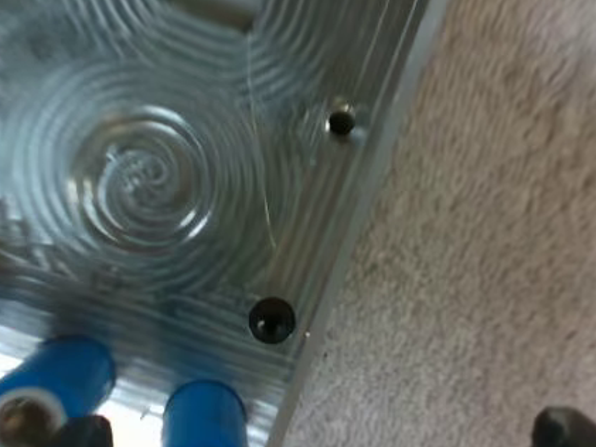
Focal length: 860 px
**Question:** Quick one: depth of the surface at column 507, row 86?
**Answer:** The estimated depth of the surface at column 507, row 86 from the camera is 24.6 cm.

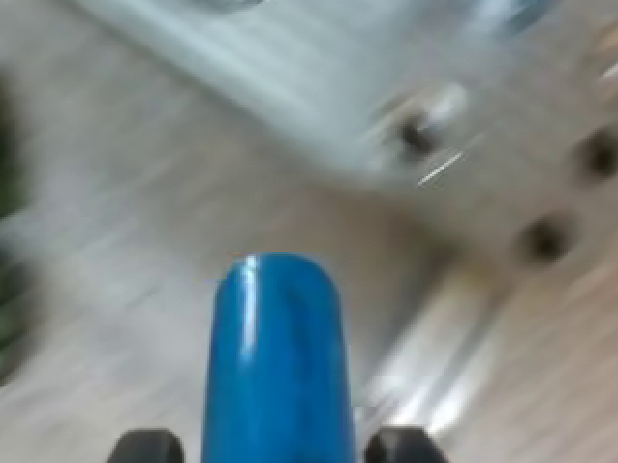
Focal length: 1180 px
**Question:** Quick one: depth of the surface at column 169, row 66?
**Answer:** The estimated depth of the surface at column 169, row 66 from the camera is 32.1 cm.

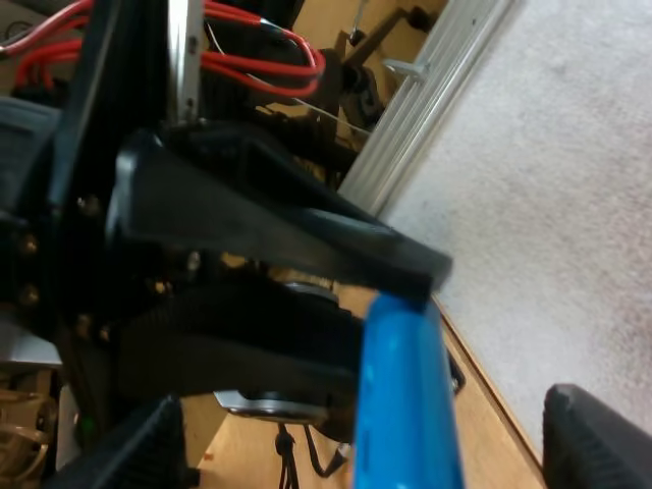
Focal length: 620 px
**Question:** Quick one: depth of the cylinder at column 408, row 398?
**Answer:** The estimated depth of the cylinder at column 408, row 398 from the camera is 10.7 cm.

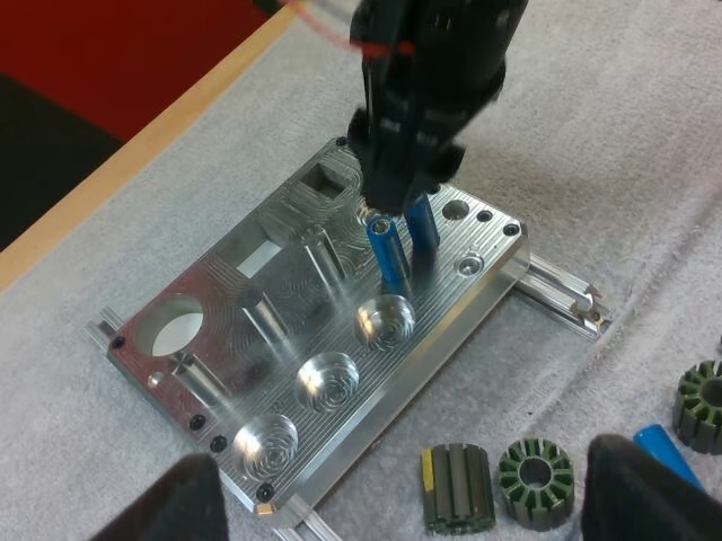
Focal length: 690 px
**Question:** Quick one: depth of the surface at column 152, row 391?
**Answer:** The estimated depth of the surface at column 152, row 391 from the camera is 42.5 cm.

